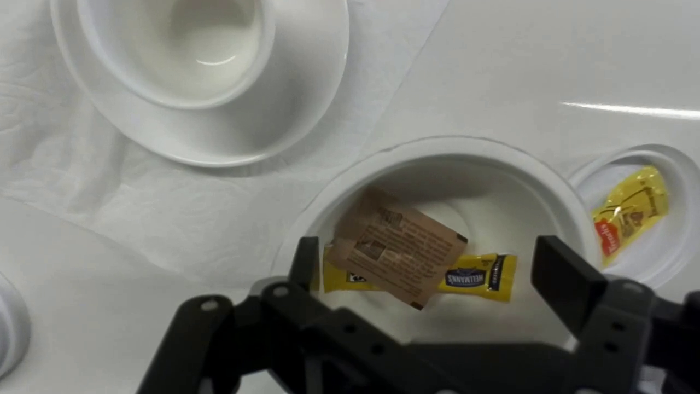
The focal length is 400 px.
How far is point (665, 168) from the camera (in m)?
0.23
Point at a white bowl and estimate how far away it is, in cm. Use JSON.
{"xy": [506, 186], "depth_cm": 20.0}
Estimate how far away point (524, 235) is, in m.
0.22
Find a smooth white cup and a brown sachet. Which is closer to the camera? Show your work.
Smooth white cup: pixel (186, 63), depth ≈ 17.9 cm
Brown sachet: pixel (404, 247), depth ≈ 21.7 cm
Comparison: 17.9 < 21.7
Closer: smooth white cup
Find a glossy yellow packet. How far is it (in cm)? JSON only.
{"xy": [631, 210], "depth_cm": 23.0}
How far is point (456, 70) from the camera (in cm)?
20.3
